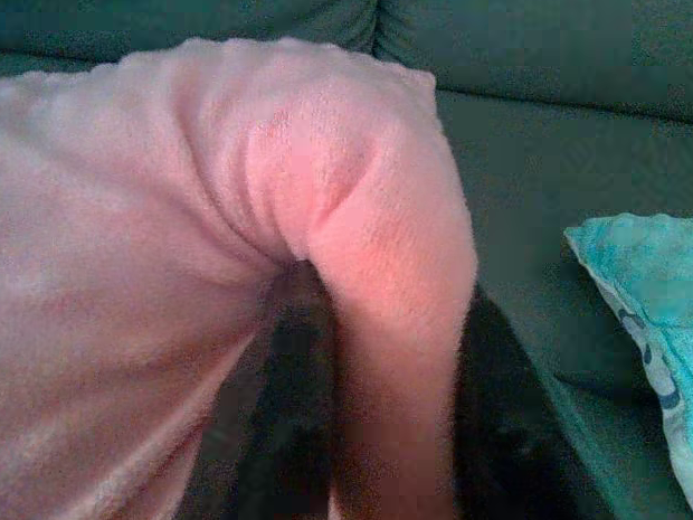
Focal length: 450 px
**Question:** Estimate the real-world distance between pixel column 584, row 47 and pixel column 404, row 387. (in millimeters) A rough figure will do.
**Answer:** Around 484 millimetres.

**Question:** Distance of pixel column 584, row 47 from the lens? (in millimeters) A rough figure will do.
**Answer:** Around 434 millimetres.

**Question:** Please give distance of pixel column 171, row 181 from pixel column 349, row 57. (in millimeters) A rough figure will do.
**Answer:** Around 51 millimetres.

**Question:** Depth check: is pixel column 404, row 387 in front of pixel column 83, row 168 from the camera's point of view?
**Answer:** Yes.

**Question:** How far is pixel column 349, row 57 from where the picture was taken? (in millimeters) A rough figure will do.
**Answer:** Around 108 millimetres.

